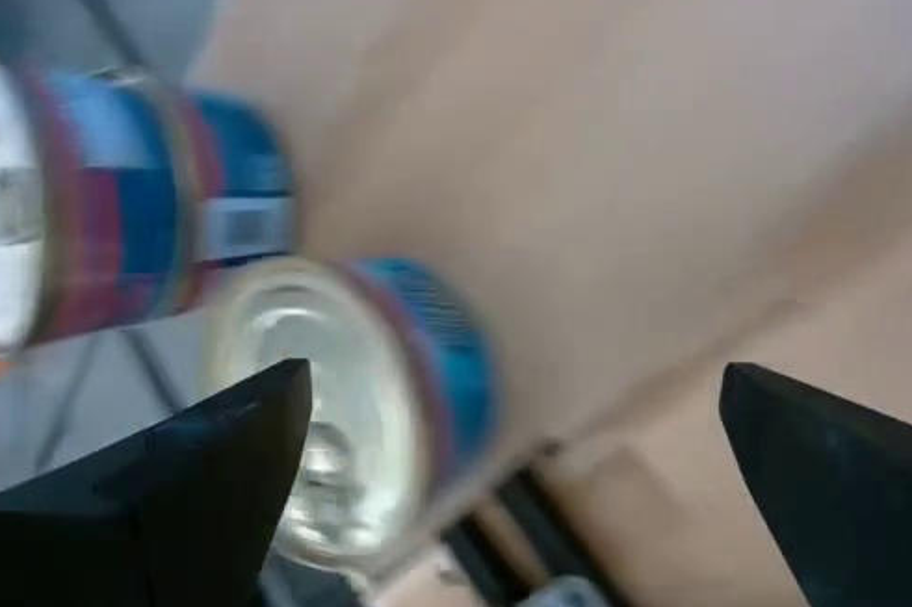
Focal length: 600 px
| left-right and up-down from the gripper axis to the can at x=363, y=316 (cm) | left 2.9, then up 0.2 |
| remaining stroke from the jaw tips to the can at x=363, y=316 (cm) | 3.0 |
